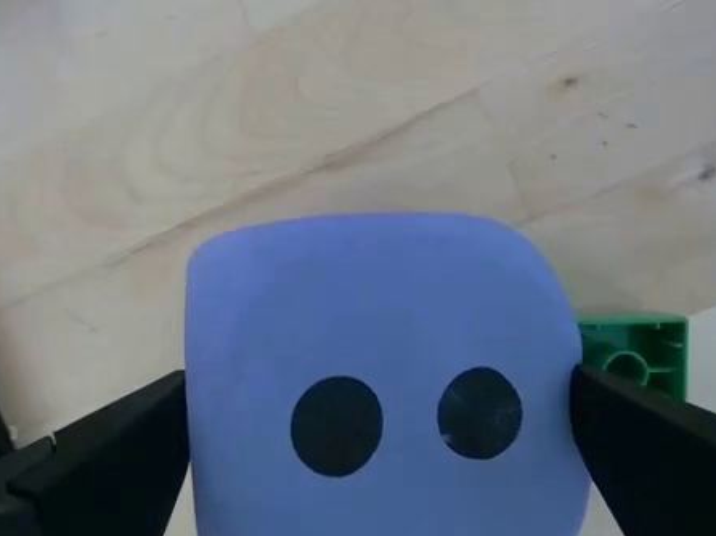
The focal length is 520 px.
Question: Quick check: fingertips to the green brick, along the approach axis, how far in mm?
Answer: 17mm

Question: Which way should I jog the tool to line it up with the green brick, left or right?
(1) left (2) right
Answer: 2

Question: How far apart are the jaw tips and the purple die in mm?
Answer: 12mm

